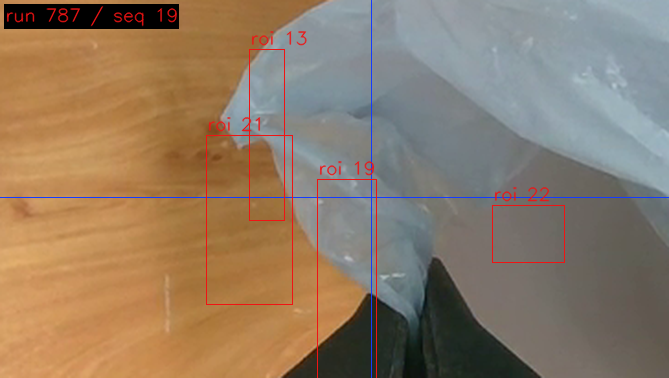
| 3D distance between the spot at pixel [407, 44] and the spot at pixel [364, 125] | 0.015 m. |
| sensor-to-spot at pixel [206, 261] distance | 0.334 m. |
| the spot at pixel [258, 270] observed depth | 0.340 m. |
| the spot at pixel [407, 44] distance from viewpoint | 0.132 m. |
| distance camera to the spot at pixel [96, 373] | 0.320 m. |
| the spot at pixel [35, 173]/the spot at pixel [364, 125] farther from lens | The spot at pixel [35, 173]. |
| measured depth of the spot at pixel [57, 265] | 0.318 m. |
